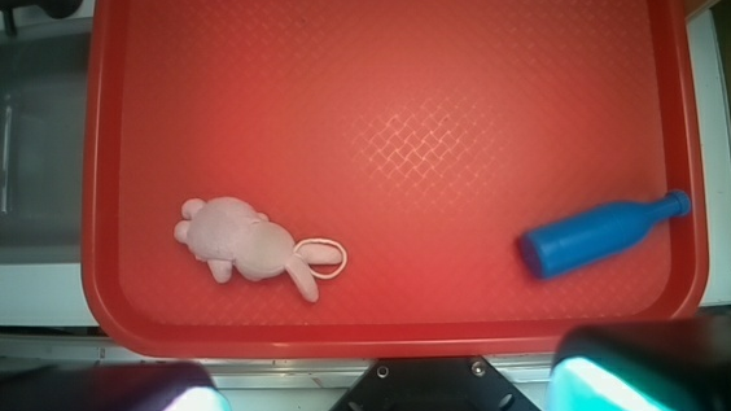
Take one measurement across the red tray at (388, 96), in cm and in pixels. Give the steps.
Real span: about 40.1 cm
Edge pixels: (86, 138), (696, 126)
Span in the image = sqrt((696 - 86)^2 + (138 - 126)^2) = 610 px
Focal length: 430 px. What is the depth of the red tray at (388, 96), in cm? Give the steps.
Depth = focal length * real span / span in the image = 430 * 40.1 / 610 = 28.3 cm
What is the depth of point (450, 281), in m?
0.276
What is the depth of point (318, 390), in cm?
27.9
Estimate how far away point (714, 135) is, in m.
0.292
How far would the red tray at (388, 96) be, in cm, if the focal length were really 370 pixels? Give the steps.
Depth = focal length * real span / span in the image = 370 * 40.1 / 610 = 24.3 cm
